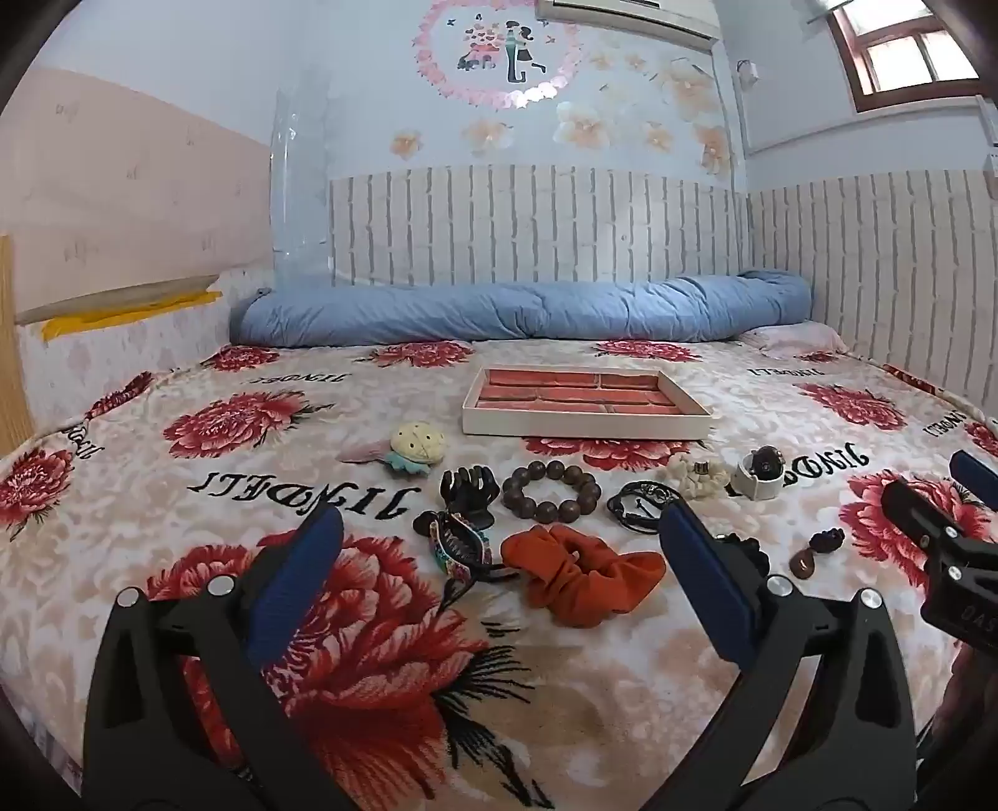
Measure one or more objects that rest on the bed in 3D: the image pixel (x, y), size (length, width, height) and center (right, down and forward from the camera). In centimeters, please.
- orange scrunchie: [580, 579]; [8.3, 6.4, 4.4]; [5.3, 10.7, 21.8] cm

